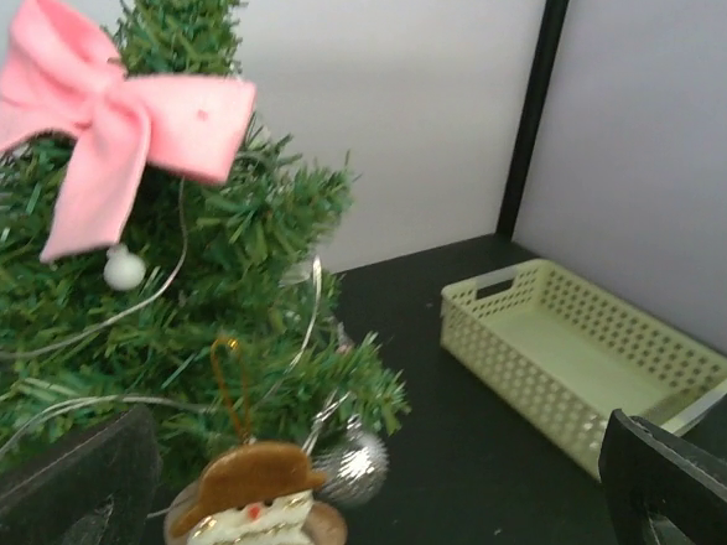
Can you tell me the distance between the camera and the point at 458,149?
0.876m

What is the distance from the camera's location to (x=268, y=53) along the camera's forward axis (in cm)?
61.9

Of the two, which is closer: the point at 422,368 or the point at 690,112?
the point at 422,368

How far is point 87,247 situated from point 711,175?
82.5 centimetres

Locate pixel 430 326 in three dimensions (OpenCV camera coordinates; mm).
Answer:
(97, 78, 699)

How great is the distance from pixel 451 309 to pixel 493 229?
481 mm

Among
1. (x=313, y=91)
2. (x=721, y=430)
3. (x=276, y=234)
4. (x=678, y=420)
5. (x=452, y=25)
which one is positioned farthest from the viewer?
(x=452, y=25)

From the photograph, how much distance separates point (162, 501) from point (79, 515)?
422mm

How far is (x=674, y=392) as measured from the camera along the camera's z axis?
1.917 feet

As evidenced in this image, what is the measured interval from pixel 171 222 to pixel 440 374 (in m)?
0.449

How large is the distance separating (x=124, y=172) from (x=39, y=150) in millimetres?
42

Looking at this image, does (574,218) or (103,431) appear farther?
(574,218)

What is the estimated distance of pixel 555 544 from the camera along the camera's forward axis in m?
0.421

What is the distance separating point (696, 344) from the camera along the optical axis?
21.93 inches

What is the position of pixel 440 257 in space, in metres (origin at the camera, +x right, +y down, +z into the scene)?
(0.142, -0.029, 0.895)

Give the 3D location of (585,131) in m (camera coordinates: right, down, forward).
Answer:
(0.396, -0.251, 0.852)

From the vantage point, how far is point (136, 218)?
0.725ft

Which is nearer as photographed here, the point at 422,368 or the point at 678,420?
the point at 678,420

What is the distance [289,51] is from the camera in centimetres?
63.2

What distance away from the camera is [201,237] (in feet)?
0.717

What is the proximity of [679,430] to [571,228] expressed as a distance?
1.714ft

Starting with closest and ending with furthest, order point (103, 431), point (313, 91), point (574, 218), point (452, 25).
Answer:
point (103, 431), point (313, 91), point (452, 25), point (574, 218)

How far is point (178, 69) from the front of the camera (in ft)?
0.651
